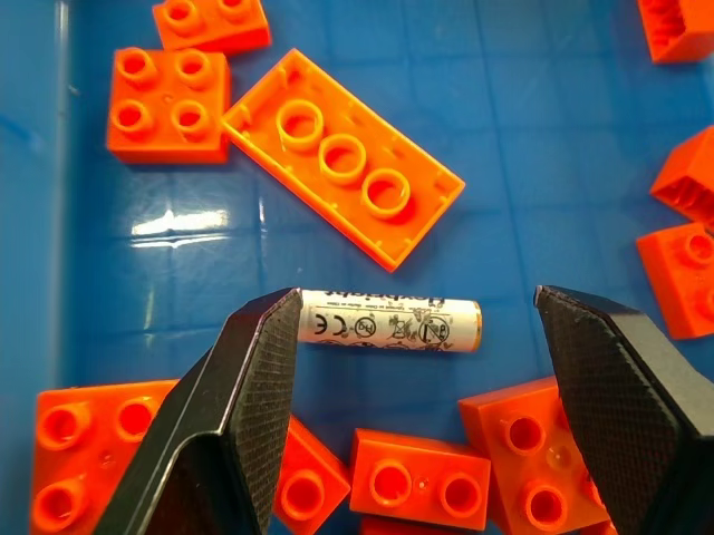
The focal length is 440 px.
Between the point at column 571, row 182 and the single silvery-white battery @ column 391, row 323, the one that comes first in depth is the single silvery-white battery @ column 391, row 323.
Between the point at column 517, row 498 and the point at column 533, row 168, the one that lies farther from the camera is the point at column 533, row 168.
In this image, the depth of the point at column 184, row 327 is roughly 5 inches.
